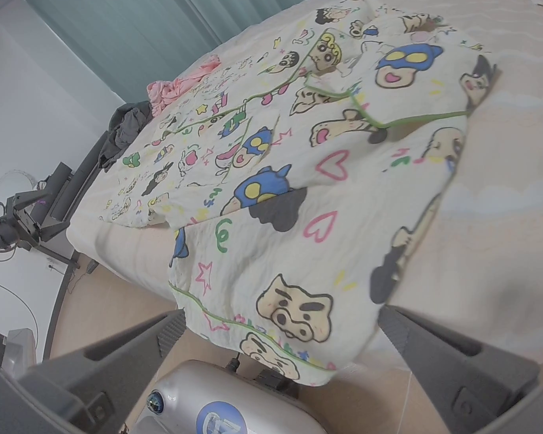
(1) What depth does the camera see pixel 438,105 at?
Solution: Around 8.9 cm
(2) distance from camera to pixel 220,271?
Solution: Around 13.9 cm
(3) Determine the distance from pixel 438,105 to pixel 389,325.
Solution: Around 12.4 cm
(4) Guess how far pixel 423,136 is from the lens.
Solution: Around 9.4 cm
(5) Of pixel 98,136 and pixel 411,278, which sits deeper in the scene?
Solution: Pixel 98,136
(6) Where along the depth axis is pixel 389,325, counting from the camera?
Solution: Around 7.8 cm
